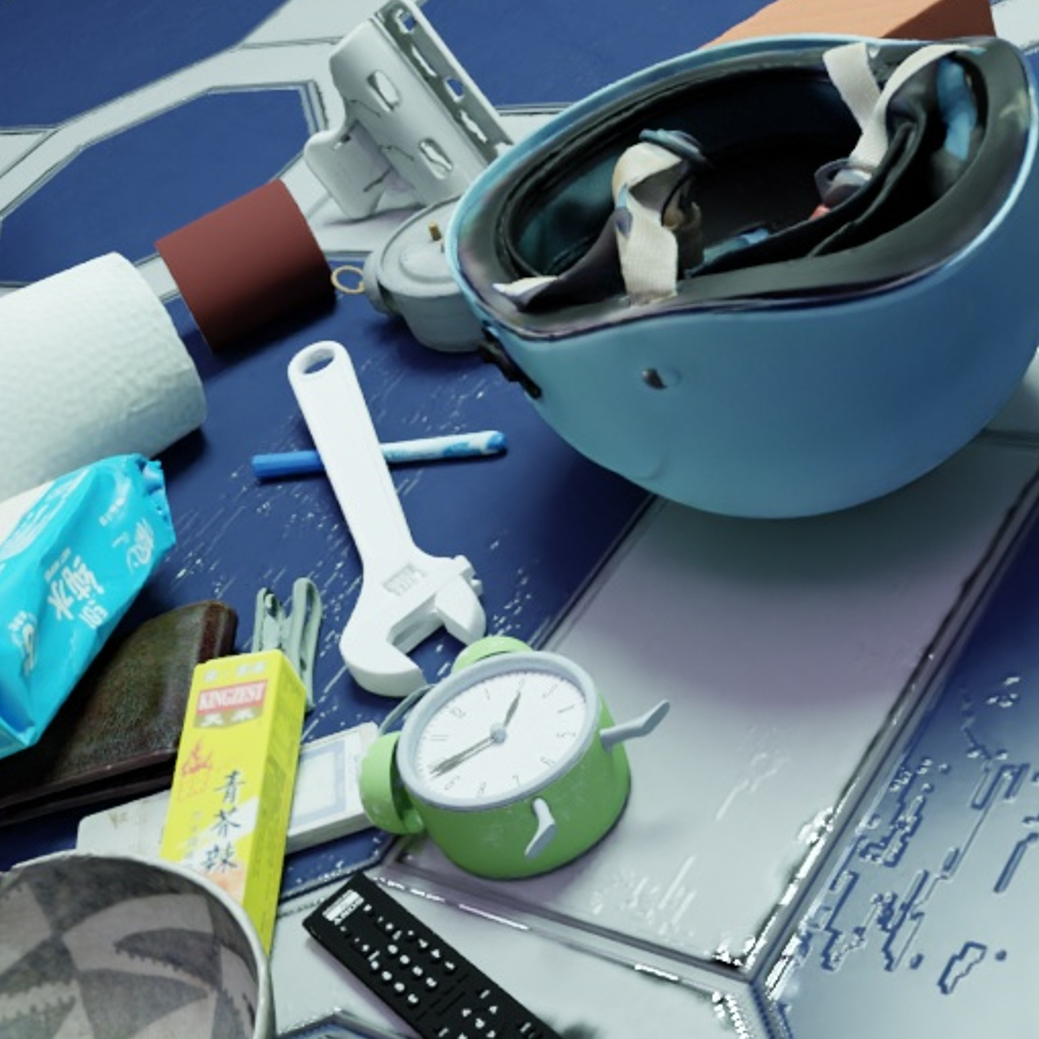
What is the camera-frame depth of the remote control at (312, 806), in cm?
76.0
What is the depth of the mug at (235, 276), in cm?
110.3
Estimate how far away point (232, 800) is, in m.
0.712
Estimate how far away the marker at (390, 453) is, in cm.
93.2
